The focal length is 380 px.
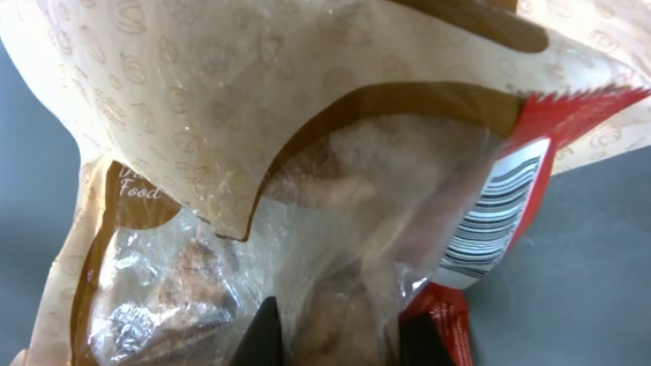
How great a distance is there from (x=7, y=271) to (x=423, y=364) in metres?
0.138

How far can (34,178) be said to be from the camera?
117 mm

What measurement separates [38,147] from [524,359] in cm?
15.3

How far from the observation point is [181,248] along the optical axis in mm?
109

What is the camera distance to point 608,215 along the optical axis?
0.283 feet

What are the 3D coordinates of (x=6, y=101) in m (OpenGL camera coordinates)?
(-0.094, 0.024, -0.112)

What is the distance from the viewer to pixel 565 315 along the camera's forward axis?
3.66 inches

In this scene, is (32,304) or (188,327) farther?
(32,304)

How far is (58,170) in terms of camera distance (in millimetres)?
116

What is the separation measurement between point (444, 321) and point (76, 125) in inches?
4.50

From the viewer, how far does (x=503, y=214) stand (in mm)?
83

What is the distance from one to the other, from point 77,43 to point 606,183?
132mm

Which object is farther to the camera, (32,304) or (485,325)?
(32,304)

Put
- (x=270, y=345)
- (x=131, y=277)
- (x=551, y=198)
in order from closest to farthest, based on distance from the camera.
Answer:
(x=270, y=345), (x=551, y=198), (x=131, y=277)

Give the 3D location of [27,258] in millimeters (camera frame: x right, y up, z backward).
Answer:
(-97, -25, -123)

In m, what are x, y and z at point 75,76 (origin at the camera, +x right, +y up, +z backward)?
(-0.065, 0.027, -0.098)

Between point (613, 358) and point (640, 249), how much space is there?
31 millimetres

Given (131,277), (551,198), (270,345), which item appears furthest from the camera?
(131,277)

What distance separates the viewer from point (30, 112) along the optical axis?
0.369 ft

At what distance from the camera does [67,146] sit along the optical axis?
114 mm

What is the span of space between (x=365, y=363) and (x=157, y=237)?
73 millimetres

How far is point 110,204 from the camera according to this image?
108 mm

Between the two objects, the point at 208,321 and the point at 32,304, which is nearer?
the point at 208,321
